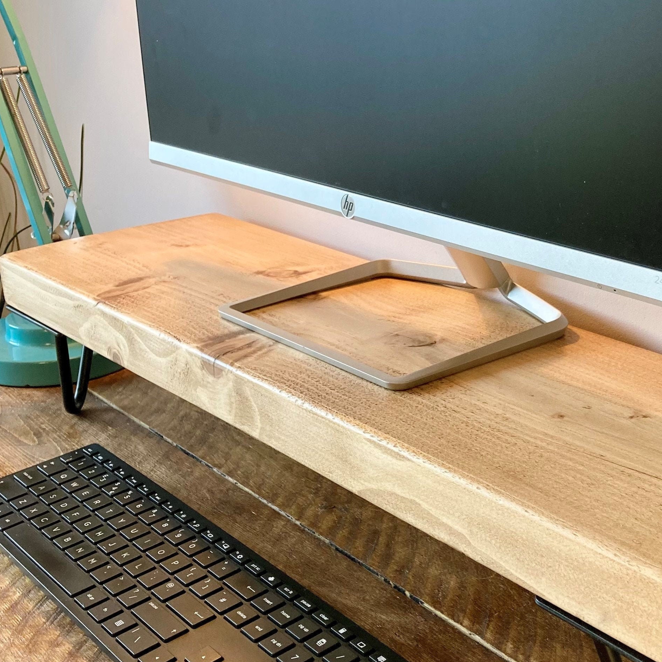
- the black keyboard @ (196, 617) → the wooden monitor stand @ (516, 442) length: 0.3 metres
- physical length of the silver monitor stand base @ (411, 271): 0.3 metres
